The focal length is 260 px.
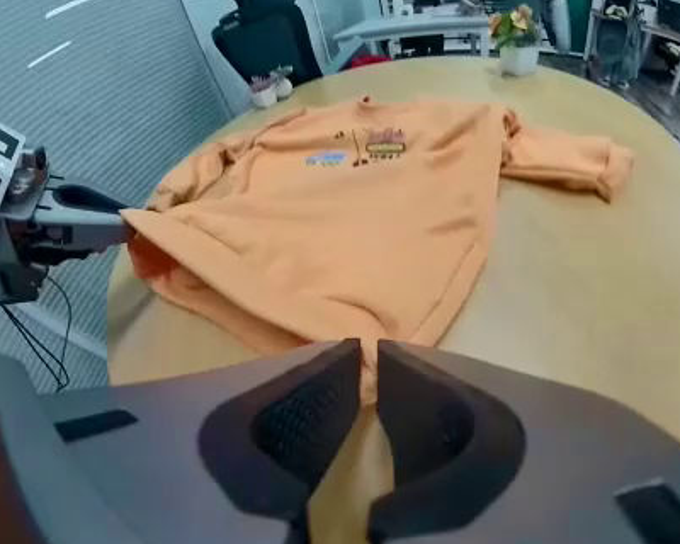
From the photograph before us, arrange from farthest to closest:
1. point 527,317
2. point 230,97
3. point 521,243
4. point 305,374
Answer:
1. point 230,97
2. point 521,243
3. point 527,317
4. point 305,374

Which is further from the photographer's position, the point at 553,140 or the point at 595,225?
the point at 553,140

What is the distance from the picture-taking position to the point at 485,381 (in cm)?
7.5

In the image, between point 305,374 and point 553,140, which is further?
point 553,140

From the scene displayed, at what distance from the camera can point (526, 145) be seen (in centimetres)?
22.9

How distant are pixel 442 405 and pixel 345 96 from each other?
618 millimetres

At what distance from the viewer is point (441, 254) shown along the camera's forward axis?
0.197 m

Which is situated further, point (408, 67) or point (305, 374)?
point (408, 67)

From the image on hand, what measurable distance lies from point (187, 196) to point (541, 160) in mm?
493

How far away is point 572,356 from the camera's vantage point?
135 mm

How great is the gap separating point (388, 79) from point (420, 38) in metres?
1.876

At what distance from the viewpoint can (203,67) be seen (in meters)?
0.799

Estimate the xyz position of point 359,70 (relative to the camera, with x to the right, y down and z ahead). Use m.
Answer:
(0.045, -0.598, 0.615)

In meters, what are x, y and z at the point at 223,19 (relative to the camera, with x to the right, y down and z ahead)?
(-0.445, -0.837, 0.592)

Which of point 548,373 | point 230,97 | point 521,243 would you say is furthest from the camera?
point 230,97

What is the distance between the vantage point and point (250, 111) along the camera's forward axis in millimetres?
618

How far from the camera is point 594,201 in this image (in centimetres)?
18.2

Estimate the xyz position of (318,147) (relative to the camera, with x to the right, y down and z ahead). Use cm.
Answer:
(-3.5, -18.3, 35.0)

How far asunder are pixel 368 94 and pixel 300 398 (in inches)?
23.07

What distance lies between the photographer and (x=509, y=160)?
22.4 centimetres

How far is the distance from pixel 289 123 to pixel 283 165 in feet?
0.389

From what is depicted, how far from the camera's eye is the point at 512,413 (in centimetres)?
5.7

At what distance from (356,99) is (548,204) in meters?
0.453
